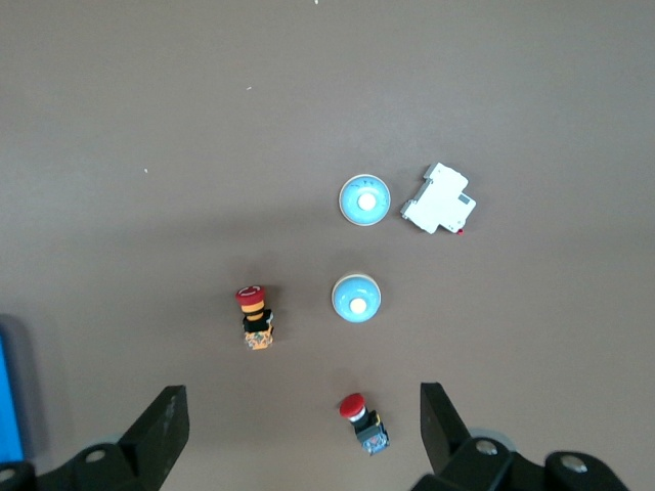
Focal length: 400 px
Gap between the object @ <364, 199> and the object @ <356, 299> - 6.5 cm
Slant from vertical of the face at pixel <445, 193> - 89°
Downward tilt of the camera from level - 80°
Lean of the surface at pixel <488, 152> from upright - 90°
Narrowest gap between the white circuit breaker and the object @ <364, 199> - 1.5 cm
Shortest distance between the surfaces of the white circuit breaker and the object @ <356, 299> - 8.6 cm
